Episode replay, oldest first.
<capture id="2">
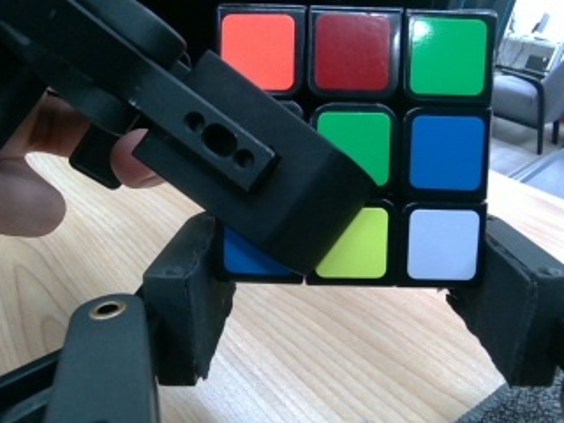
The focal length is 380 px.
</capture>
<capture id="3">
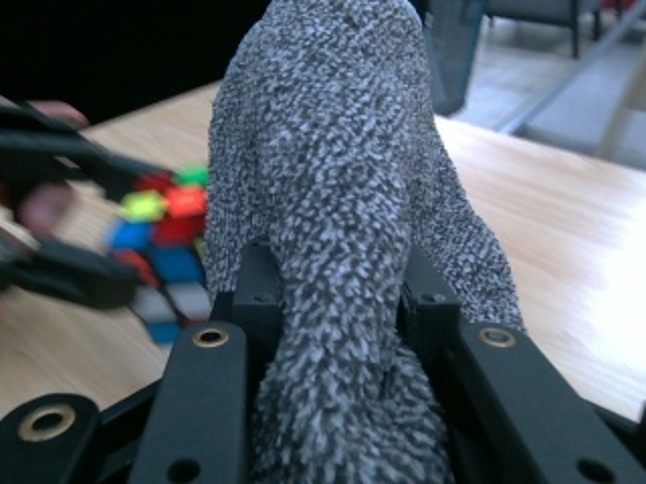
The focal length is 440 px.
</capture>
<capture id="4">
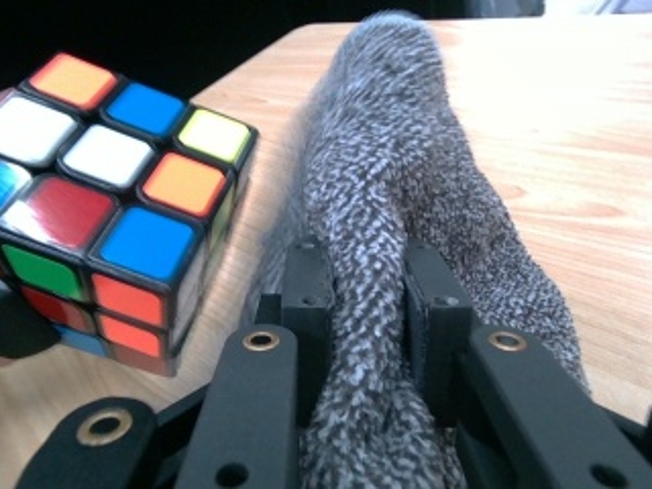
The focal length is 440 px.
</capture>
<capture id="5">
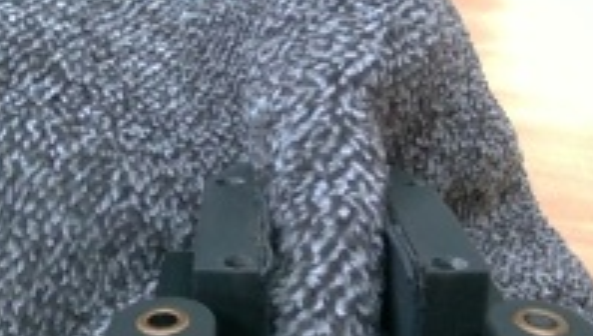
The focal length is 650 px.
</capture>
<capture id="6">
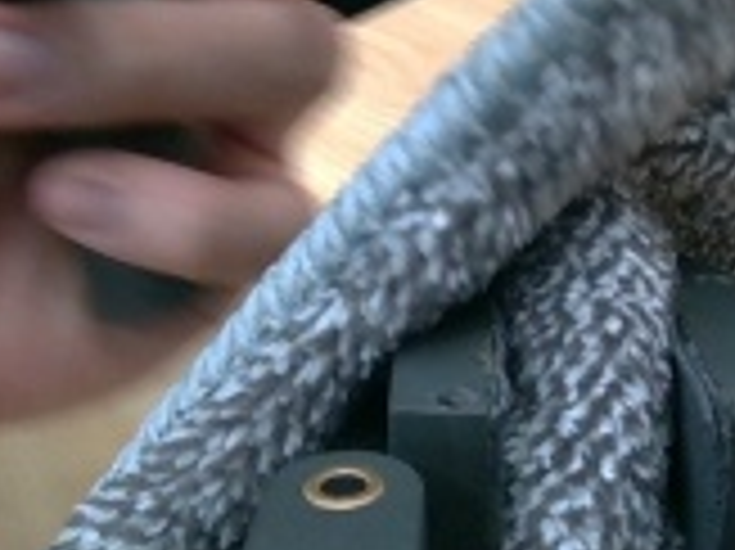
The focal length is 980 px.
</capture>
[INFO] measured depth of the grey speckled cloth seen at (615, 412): 82 millimetres
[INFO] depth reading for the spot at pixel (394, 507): 70 millimetres
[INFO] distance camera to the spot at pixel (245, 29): 155 millimetres
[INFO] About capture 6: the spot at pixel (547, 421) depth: 83 millimetres
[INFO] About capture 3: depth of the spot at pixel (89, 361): 245 millimetres
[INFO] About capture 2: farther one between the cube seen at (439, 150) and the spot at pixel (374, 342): the spot at pixel (374, 342)
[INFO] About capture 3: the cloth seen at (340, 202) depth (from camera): 79 millimetres
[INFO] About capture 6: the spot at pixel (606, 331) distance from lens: 85 millimetres
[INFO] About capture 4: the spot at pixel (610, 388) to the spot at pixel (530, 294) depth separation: 37 millimetres
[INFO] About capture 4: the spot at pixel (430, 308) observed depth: 74 millimetres
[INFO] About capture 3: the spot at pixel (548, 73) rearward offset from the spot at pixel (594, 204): 2190 millimetres
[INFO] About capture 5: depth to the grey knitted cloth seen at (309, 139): 91 millimetres
